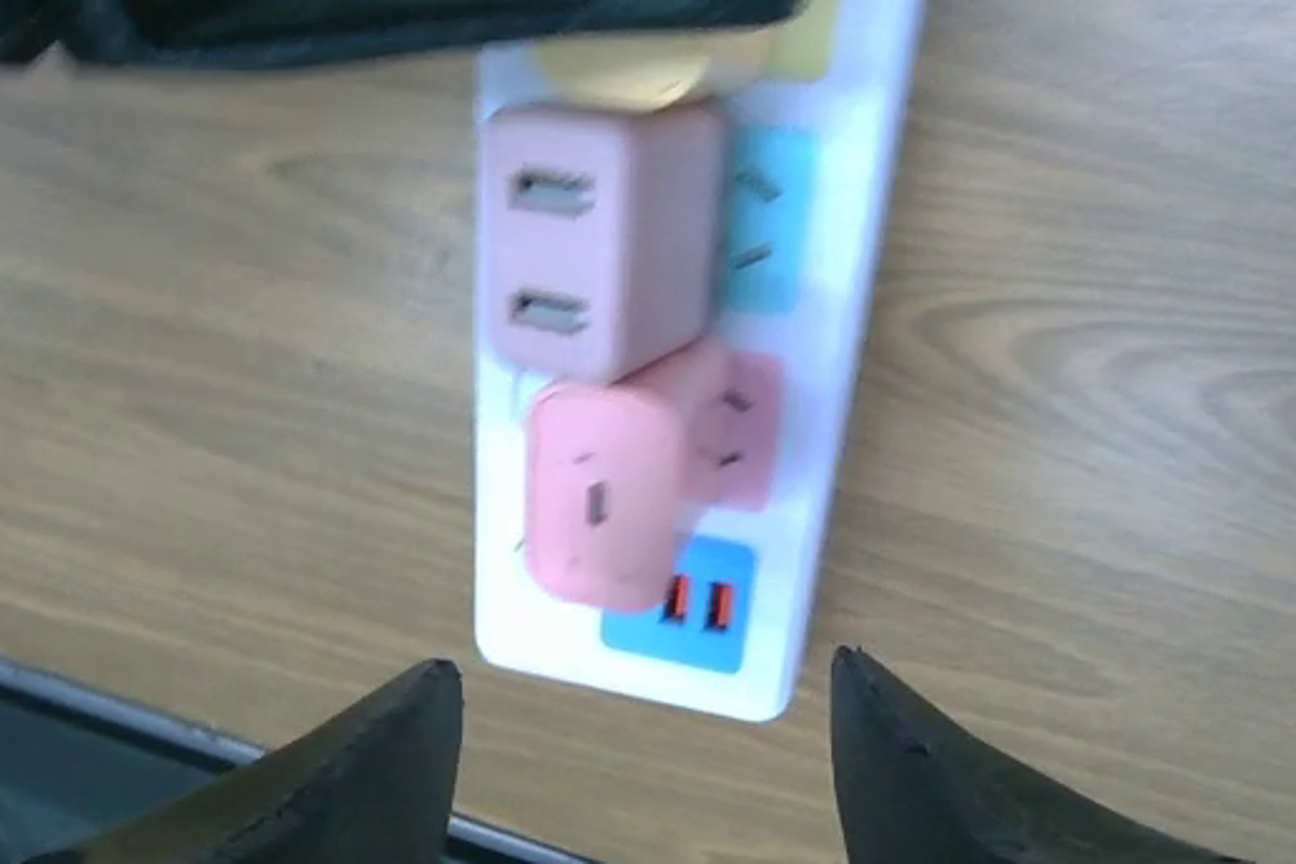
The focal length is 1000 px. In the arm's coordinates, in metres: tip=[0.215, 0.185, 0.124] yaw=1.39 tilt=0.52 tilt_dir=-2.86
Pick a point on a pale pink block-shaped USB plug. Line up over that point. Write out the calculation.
Pale pink block-shaped USB plug: pixel (619, 468)
Going straight down, the gripper lands at: (734, 512)
Offset right in the image ≈ -0.010 m
Offset up in the image ≈ 0.024 m
Image right, in the arm's axes = (cos(yaw), sin(yaw)) = (cos(1.39), sin(1.39)) = (0.180, 0.984)
Image up, in the arm's axes = (-sin(yaw), cos(yaw)) = (-0.984, 0.180)
Move = offset right · image right + offset up · image up = -0.010 · (0.180, 0.984) + 0.024 · (-0.984, 0.180) = (-0.025, -0.006) m
New position = tip + move = (0.215, 0.185) + (-0.025, -0.006) = (0.190, 0.179) m
Length of the move = √((-0.025)² + (-0.006)²) = 0.026 m
Lined up already (within 0.02 m)? 0.026 ≥ 0.02, so no
